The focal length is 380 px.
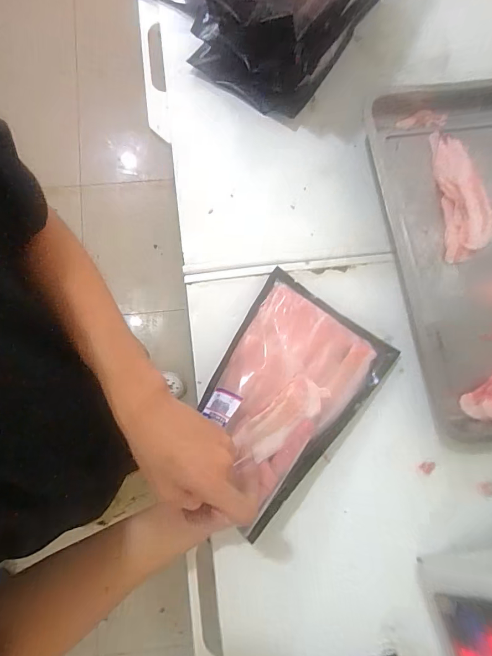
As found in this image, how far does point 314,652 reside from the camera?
0.480 metres

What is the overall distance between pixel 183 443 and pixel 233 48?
544 millimetres

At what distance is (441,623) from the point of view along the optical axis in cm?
48.3

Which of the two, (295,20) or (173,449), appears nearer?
(173,449)

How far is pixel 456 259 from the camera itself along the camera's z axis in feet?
1.868

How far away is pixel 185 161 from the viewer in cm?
56.8

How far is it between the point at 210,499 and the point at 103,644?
1.414m

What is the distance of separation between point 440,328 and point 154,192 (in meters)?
1.402

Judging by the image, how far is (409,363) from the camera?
54.0 centimetres

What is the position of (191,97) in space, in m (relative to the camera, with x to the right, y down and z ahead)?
(-0.090, -0.371, 0.586)

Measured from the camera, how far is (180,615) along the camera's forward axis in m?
1.351

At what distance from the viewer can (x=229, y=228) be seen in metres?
0.558

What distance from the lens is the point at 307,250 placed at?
1.827 ft

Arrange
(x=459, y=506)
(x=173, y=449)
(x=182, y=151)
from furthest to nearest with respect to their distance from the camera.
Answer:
(x=182, y=151) → (x=459, y=506) → (x=173, y=449)

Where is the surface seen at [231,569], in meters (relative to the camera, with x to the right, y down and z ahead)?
(-0.023, 0.300, 0.490)

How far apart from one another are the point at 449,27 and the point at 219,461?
867 mm

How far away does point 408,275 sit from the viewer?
563mm

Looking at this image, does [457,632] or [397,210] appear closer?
[457,632]

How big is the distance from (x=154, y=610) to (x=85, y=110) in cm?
231.3

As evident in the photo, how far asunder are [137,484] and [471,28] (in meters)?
1.033

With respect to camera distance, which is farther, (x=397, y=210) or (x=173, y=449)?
(x=397, y=210)

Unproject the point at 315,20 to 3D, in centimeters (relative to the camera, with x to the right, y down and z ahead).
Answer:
(8.4, -39.1, 47.6)

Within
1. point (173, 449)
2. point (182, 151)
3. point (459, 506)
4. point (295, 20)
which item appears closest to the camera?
point (173, 449)
